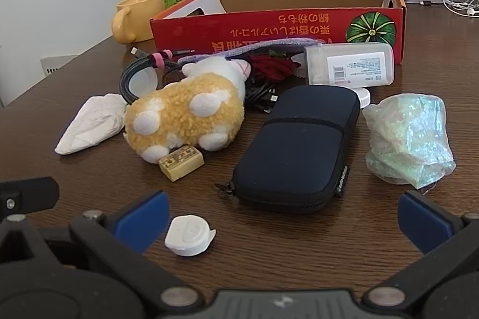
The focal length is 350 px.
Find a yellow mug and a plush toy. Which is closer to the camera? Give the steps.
Yellow mug: pixel (135, 12), depth: about 59.3 cm
Plush toy: pixel (198, 111), depth: about 26.6 cm
Depths: 26.6 < 59.3
Closer to the camera: plush toy
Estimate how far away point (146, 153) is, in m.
0.275
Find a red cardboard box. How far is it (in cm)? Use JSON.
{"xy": [335, 10], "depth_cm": 39.1}
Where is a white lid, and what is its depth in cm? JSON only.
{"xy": [190, 235], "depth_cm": 20.0}
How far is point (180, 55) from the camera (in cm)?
41.9
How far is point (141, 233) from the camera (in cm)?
10.5
